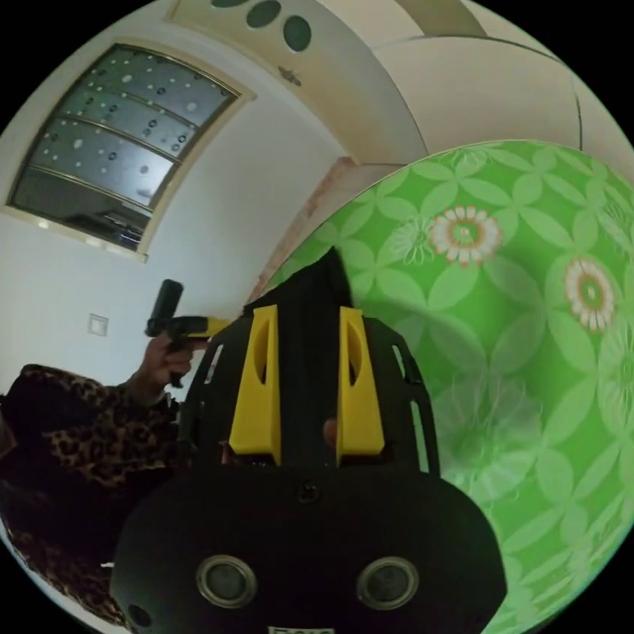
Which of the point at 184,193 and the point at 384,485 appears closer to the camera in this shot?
the point at 384,485

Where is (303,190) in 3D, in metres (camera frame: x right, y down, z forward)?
(-0.111, -1.141, 1.696)

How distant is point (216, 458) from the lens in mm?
51

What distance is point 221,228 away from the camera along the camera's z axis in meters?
1.409

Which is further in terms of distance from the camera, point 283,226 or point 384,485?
point 283,226

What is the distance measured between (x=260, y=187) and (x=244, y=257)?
593mm

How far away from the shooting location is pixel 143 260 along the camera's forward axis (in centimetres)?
112.9

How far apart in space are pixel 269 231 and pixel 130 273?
1153 mm

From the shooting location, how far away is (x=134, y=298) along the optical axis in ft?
3.885

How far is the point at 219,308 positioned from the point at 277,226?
0.863 metres

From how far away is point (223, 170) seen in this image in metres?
1.207

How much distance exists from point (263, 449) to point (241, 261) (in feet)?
5.795

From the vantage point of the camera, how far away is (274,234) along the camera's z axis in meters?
1.723

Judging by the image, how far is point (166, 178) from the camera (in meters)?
0.985

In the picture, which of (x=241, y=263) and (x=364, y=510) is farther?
(x=241, y=263)

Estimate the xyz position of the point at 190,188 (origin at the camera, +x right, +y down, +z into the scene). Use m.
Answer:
(-0.858, -0.907, 1.128)

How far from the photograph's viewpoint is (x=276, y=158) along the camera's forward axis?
1393mm

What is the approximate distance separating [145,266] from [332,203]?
1.588m

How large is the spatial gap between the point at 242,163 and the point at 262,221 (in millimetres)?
499

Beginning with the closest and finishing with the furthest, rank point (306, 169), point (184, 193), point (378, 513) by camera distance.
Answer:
point (378, 513)
point (184, 193)
point (306, 169)

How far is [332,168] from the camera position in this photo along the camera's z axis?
174.1 cm

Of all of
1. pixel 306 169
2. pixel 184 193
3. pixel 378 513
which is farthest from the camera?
pixel 306 169

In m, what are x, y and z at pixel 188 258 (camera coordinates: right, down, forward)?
(-0.950, -0.454, 1.348)
